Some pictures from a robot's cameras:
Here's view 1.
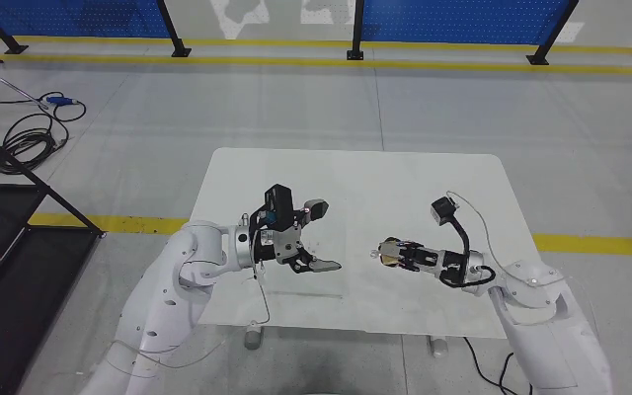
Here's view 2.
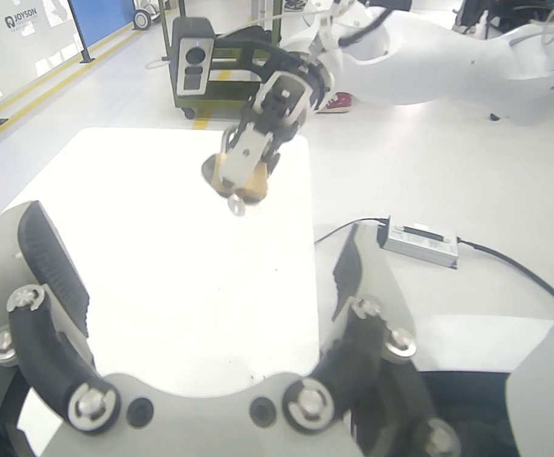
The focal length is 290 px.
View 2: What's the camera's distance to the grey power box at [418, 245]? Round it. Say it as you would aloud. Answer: one hundred twenty-one centimetres
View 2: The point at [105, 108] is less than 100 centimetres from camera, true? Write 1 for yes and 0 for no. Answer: 0
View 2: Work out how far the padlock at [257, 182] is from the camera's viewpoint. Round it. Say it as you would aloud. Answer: twenty-three centimetres
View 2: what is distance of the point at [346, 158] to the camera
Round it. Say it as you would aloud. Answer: one hundred seventy-six centimetres
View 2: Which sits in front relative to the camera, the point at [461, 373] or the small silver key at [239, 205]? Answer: the small silver key at [239, 205]
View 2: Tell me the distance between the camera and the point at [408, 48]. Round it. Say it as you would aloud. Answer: thirty-four centimetres
